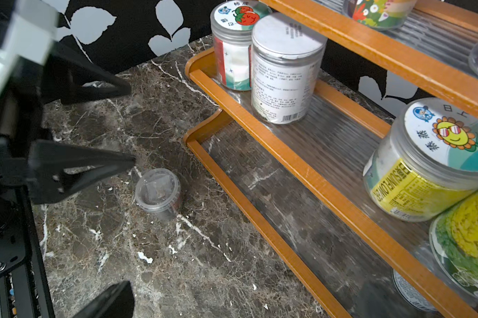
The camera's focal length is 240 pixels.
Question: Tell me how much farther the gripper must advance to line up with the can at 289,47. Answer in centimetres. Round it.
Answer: 21 cm along the approach axis.

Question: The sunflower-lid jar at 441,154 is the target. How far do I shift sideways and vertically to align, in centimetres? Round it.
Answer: Translate 16 cm right and 1 cm up.

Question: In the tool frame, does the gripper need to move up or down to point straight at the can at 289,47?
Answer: Move the gripper up.

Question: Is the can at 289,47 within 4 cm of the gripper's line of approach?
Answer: nope

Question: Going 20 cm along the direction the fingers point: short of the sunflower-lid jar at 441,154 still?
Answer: nope

